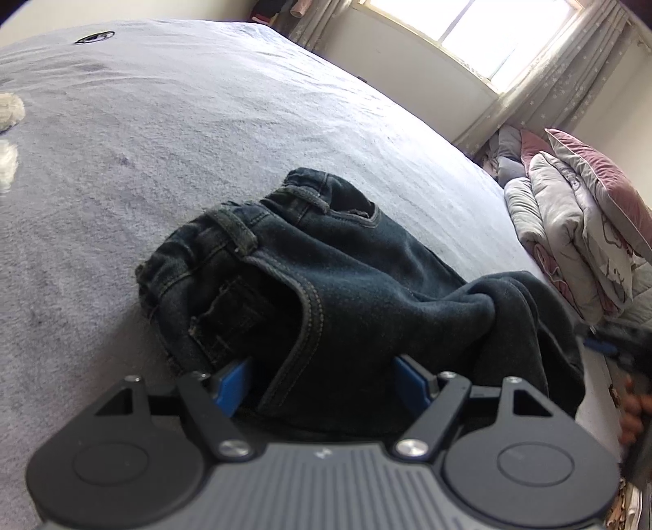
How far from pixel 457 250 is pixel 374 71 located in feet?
7.106

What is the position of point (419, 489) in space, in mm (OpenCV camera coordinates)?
(19, 39, 47)

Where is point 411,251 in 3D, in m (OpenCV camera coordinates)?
(0.096, -0.040, 0.322)

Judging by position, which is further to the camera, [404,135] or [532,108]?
[532,108]

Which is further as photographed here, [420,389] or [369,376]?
[369,376]

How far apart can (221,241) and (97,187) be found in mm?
150

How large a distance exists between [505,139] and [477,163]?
0.314 m

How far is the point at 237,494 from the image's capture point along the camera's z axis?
1.81 inches

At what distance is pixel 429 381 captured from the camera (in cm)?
10.2

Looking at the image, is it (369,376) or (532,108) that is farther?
(532,108)

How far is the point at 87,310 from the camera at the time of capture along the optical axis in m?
0.144

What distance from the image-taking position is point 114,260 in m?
0.172

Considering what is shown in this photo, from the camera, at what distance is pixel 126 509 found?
36 millimetres

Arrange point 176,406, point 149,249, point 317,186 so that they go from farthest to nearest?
point 317,186 → point 149,249 → point 176,406

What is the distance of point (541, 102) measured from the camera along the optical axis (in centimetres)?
150.5

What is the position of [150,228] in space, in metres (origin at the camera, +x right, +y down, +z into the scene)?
(-0.132, -0.045, 0.202)

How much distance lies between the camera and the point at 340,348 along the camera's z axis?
0.462 ft

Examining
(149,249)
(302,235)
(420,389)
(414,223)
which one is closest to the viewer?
(420,389)

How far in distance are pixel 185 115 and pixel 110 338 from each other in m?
0.309

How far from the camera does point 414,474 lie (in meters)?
0.051

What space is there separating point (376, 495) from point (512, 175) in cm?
200.0

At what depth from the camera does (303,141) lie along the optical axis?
42.2cm

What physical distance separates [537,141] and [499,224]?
5.224 ft
